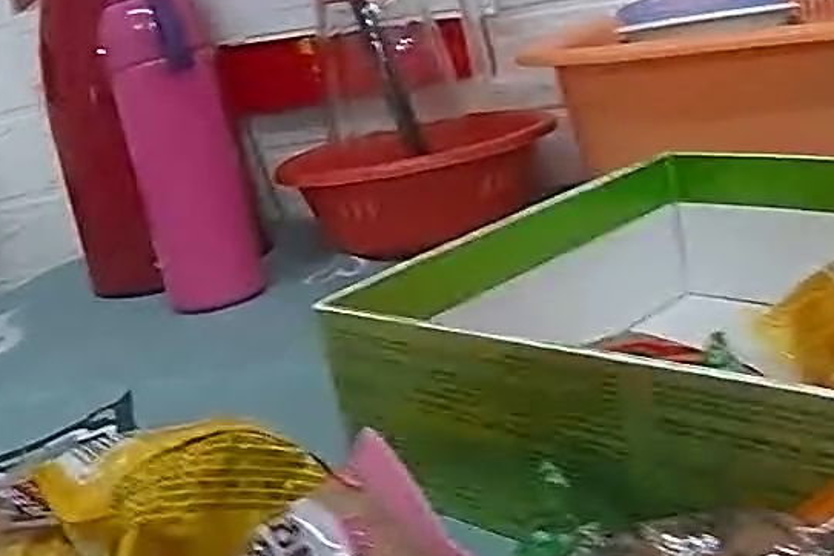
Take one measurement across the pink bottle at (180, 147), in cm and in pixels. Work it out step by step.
True span ≈ 6.4 cm
Edges: (130, 161), (234, 133)
Span in pixels = √((234 - 130)² + (161 - 133)²) = 108 px
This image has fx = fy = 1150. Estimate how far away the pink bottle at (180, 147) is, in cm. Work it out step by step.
Depth = focal length × true span / span in pixels = 1150 × 6.4 / 108 = 68.1 cm
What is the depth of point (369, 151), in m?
0.728
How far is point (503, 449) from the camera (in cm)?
32.9
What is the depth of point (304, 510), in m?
0.282
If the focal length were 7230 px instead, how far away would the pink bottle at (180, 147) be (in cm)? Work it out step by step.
Depth = focal length × true span / span in pixels = 7230 × 6.4 / 108 = 428.4 cm
